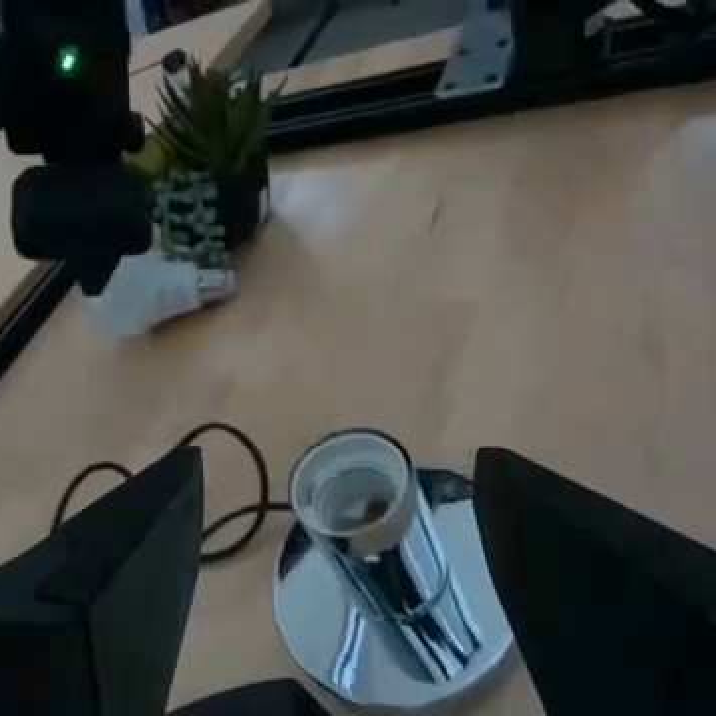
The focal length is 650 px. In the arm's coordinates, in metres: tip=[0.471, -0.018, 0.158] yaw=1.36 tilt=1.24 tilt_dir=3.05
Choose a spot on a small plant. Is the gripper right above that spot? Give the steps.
Small plant: pixel (205, 144)
Going straight down, the gripper lands: below the image
Error right in the image ≈ -0.077 m
Error up in the image ≈ 0.334 m
Image right, in the arm's axes = (cos(yaw), sin(yaw)) = (cos(1.36), sin(1.36)) = (0.209, 0.978)
Image up, in the arm's axes = (-sin(yaw), cos(yaw)) = (-0.978, 0.209)
Move = error right · image right + error up · image up = -0.077 · (0.209, 0.978) + 0.334 · (-0.978, 0.209) = (-0.343, -0.005) m
New position = tip + move = (0.471, -0.018) + (-0.343, -0.005) = (0.128, -0.023) m
Distance to move = √((-0.343)² + (-0.005)²) = 0.343 m
Lined up (within 0.02 m)? 0.343 ≥ 0.02, so no
